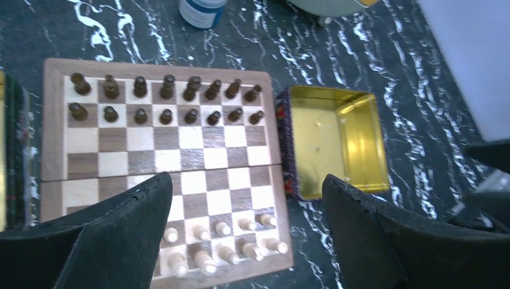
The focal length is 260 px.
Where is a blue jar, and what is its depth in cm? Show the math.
Location: (201, 12)
Edges: (180, 14), (221, 14)
Size in the image = 221 - 180 = 41 px
True size ≈ 6.0 cm
Distance = focal length · true size / size in the image = 260 · 6.0 / 41 = 38.0 cm
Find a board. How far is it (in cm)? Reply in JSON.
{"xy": [220, 159], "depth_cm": 34.8}
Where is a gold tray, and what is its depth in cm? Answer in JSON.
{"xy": [338, 146], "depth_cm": 45.1}
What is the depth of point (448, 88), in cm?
60.7
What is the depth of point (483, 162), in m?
0.29
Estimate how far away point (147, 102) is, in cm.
32.8
